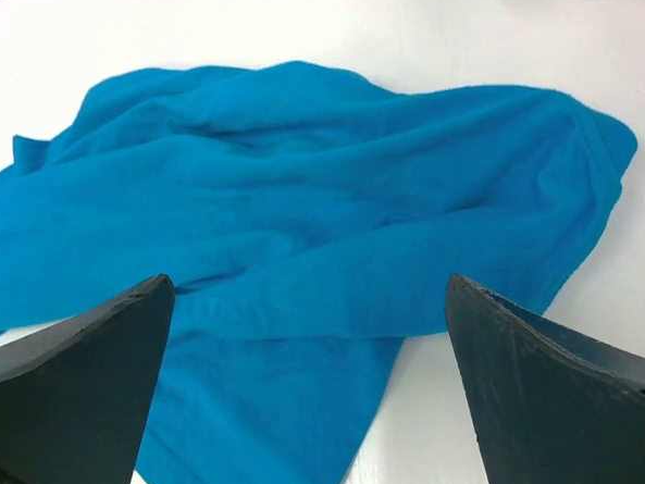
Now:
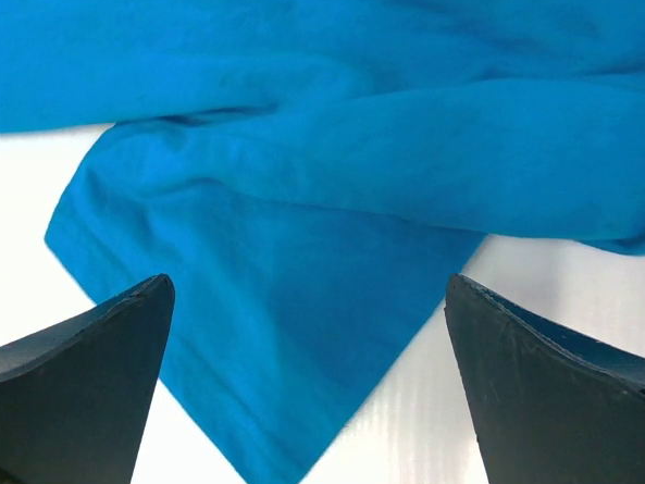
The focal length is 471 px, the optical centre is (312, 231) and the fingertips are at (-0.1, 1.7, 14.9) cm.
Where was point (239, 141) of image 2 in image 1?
[216, 299]
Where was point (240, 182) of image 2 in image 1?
[220, 329]
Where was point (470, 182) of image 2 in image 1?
[380, 301]
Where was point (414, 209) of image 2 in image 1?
[344, 324]
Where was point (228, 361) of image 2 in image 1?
[223, 480]
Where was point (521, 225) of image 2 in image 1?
[423, 324]
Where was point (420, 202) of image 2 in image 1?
[349, 323]
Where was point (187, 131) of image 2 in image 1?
[180, 297]
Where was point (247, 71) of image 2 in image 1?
[219, 248]
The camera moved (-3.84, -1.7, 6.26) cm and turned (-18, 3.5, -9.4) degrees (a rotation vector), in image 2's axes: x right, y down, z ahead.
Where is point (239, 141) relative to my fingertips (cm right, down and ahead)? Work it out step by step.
In image 1: (216, 299)
Lens distortion: small
Corrected for the turn = (216, 299) rotated by (18, -3.5, 9.4) degrees = (187, 131)
Shift in x = 187 − 239 = -52 px
Pixels from centre = 187 − 312 = -125 px
Depth = (focal length × move right − pixels from centre × move ahead) / shift = (471 × (-3.84) − (-125) × 6.26) / (-52) = (-1808.64 − (-782.5)) / (-52) = -1026.14 / (-52) = 19.7 cm
Right of the camera = (x − centre x) × depth / focal length = (239 − 312) × 19.7 / 471 = -3.1 cm
Down from the camera = (y − centre y) × depth / focal length = (141 − 231) × 19.7 / 471 = -3.8 cm
From the fingertips = (right, down, depth) − fingertips = (-3.1, -3.8, 19.7) − (-0.1, 1.7, 14.9) = (-3.0, -5.5, 4.8) cm
Is that point where the fingertips would close? no
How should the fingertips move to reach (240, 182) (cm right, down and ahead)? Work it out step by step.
In image 1: (220, 329)
Lens distortion: small
Corrected for the turn = (220, 329) rotated by (18, -3.5, 9.4) degrees = (188, 162)
Shift in x = 188 − 240 = -52 px
Pixels from centre = 188 − 312 = -124 px
Depth = (focal length × move right − pixels from centre × move ahead) / shift = (471 × (-3.84) − (-124) × 6.26) / (-52) = (-1808.64 − (-776.24)) / (-52) = -1032.4 / (-52) = 19.9 cm
Right of the camera = (x − centre x) × depth / focal length = (240 − 312) × 19.9 / 471 = -3.0 cm
Down from the camera = (y − centre y) × depth / focal length = (182 − 231) × 19.9 / 471 = -2.1 cm
From the fingertips = (right, down, depth) − fingertips = (-3.0, -2.1, 19.9) − (-0.1, 1.7, 14.9) = (-2.9, -3.8, 5.0) cm
Is that point where the fingertips would close? no
